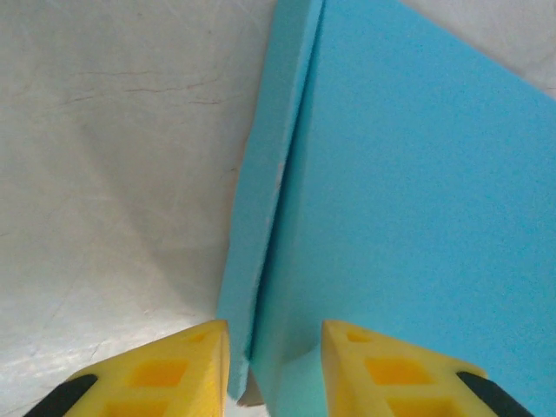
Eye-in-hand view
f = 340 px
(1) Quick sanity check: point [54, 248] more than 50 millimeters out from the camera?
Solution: yes
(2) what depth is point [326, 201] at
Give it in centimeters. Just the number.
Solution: 11.4
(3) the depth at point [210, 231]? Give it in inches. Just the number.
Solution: 4.9
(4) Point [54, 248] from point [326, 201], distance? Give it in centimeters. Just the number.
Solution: 8.5
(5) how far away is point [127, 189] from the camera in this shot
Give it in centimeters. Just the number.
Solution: 10.8
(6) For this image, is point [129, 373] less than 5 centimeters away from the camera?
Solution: no
